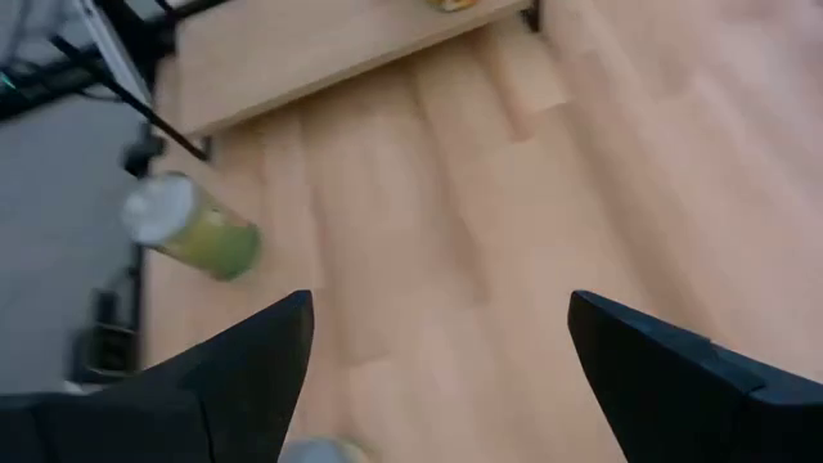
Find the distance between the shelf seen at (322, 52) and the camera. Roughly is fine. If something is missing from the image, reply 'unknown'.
around 446mm
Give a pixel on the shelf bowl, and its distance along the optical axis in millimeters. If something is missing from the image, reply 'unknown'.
unknown
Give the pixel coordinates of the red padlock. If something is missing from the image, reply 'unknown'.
unknown
